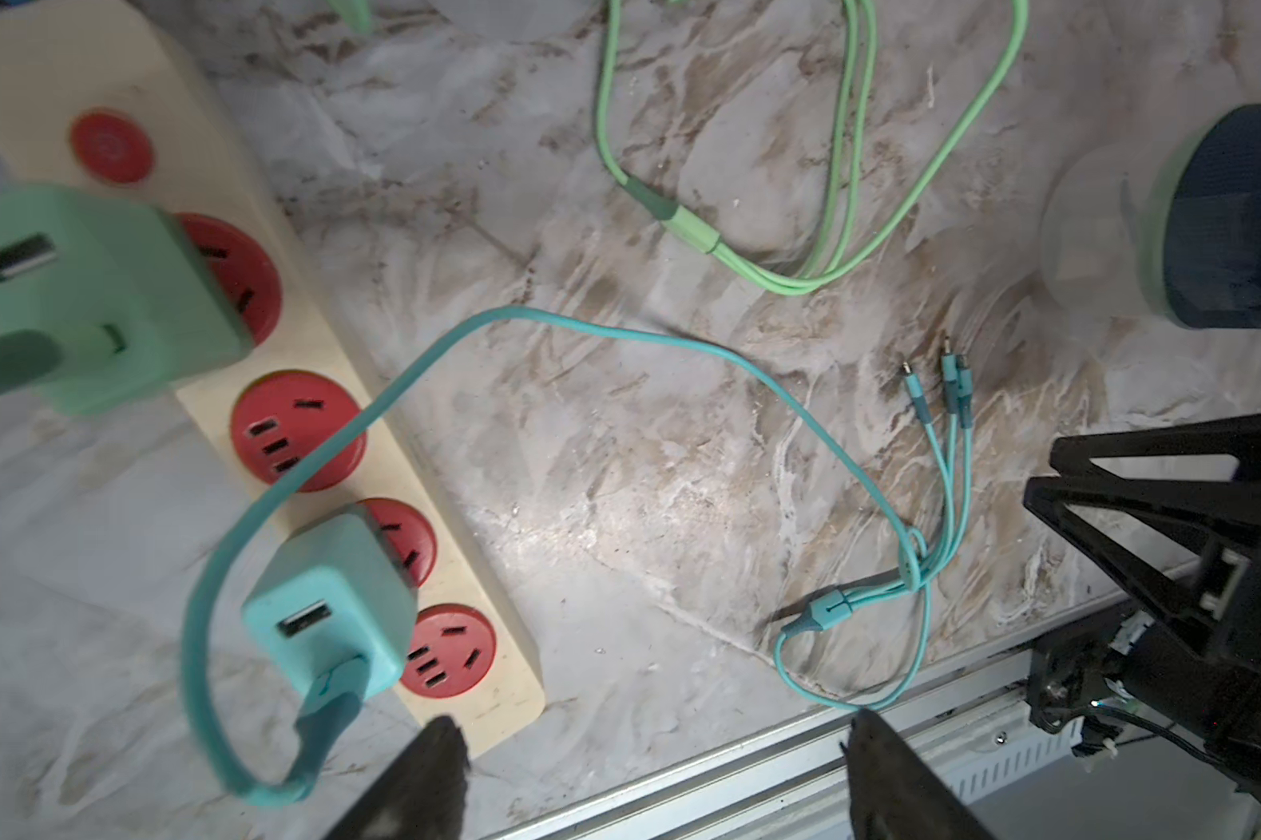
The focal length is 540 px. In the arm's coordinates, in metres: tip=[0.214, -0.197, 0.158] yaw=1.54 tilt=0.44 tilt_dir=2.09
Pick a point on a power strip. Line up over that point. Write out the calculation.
Power strip: pixel (99, 111)
Spot straight below the gripper: (529, 479)
Offset right in the picture ≈ -0.105 m
Offset up in the picture ≈ 0.115 m
Picture right, in the arm's axes = (cos(yaw), sin(yaw)) = (cos(1.54), sin(1.54)) = (0.031, 1.000)
Picture up, in the arm's axes = (-sin(yaw), cos(yaw)) = (-1.000, 0.031)
Move = offset right · picture right + offset up · picture up = -0.105 · (0.031, 1.000) + 0.115 · (-1.000, 0.031) = (-0.118, -0.101) m
Goal = tip + move = (0.214, -0.197) + (-0.118, -0.101) = (0.096, -0.298) m
Length of the move = √((-0.118)² + (-0.101)²) = 0.155 m
Lined up already (within 0.02 m)? 0.155 ≥ 0.02, so no
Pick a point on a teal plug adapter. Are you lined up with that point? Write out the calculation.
Teal plug adapter: pixel (327, 610)
Spot straight below the gripper: (529, 479)
Offset right in the picture ≈ -0.063 m
Offset up in the picture ≈ -0.003 m
Picture right, in the arm's axes = (cos(yaw), sin(yaw)) = (cos(1.54), sin(1.54)) = (0.031, 1.000)
Picture up, in the arm's axes = (-sin(yaw), cos(yaw)) = (-1.000, 0.031)
Move = offset right · picture right + offset up · picture up = -0.063 · (0.031, 1.000) + (-0.003) · (-1.000, 0.031) = (0.001, -0.063) m
Goal = tip + move = (0.214, -0.197) + (0.001, -0.063) = (0.215, -0.260) m
Length of the move = √(0.001² + (-0.063)²) = 0.063 m
Lined up (within 0.02 m)? 0.063 ≥ 0.02, so no
